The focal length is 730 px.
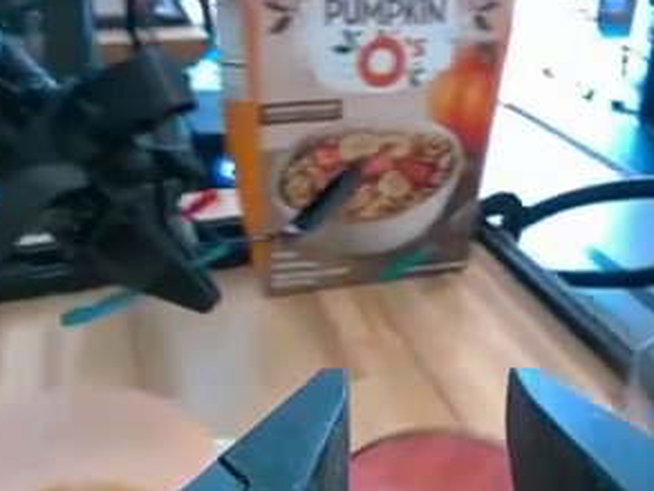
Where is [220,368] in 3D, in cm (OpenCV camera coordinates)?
(-8.4, 9.8, 58.8)

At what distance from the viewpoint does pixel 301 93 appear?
0.571 metres

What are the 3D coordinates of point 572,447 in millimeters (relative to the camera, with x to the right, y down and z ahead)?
(27, 22, 80)

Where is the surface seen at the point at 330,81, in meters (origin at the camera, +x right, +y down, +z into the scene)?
(0.003, -0.124, 0.571)

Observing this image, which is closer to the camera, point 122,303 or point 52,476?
point 52,476

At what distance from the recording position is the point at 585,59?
4.356 metres

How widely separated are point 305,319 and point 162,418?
22.8 centimetres

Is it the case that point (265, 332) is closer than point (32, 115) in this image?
No

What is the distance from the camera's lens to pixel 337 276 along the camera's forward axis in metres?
0.663

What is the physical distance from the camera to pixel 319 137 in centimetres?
59.3

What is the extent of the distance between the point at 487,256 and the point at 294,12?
13.02 inches

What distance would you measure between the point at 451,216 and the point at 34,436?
1.257 ft

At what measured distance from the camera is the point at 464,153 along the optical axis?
0.631 m

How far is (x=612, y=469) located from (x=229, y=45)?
523 millimetres

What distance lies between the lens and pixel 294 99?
57.2cm

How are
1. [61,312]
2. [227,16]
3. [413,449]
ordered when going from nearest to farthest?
[413,449]
[227,16]
[61,312]

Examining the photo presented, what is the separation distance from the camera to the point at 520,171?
11.266 feet

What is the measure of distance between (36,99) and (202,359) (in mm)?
268

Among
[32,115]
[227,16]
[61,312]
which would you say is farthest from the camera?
[61,312]

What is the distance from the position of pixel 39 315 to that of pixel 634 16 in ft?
13.970

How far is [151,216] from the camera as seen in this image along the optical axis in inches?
16.04

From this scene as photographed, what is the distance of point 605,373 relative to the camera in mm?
569
